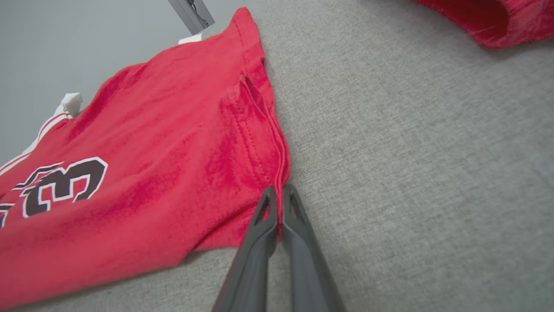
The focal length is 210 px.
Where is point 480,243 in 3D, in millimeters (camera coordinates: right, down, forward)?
(71, 31, 72)

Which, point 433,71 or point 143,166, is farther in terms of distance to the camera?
point 143,166

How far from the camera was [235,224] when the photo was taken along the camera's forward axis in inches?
4.01

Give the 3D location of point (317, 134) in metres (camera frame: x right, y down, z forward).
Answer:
(0.021, -0.011, 0.112)

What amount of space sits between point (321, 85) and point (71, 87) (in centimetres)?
71.6

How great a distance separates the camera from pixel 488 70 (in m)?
0.099

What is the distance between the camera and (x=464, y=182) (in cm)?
8.2

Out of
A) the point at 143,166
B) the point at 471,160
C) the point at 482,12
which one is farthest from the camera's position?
the point at 143,166

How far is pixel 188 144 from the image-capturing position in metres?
0.131

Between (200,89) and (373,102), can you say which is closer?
(373,102)

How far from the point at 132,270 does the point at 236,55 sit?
0.158 meters

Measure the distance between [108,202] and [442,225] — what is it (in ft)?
0.555

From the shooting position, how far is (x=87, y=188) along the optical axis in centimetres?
15.1

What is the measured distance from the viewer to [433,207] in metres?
0.081

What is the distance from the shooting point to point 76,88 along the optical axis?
1.791 ft

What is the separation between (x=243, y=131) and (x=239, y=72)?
0.190 ft

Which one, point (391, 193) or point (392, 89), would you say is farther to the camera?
point (392, 89)

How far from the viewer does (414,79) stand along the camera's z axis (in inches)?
4.32

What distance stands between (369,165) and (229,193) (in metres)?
0.069

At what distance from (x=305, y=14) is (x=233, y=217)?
0.174 meters

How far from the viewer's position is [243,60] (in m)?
0.161

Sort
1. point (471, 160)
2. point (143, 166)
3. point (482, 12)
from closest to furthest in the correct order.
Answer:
point (471, 160) → point (482, 12) → point (143, 166)

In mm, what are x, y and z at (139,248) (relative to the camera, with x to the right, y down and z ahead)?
(-71, 48, 107)
